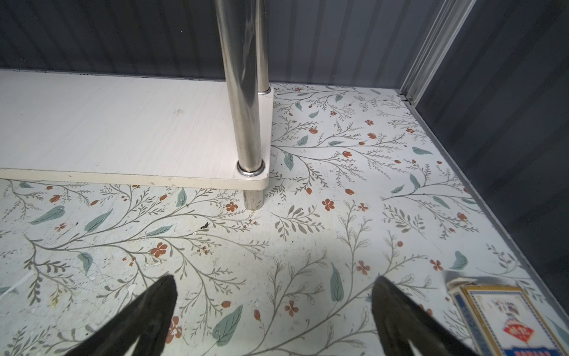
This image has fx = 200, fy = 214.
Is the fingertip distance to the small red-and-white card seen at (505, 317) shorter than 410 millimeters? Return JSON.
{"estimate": true}

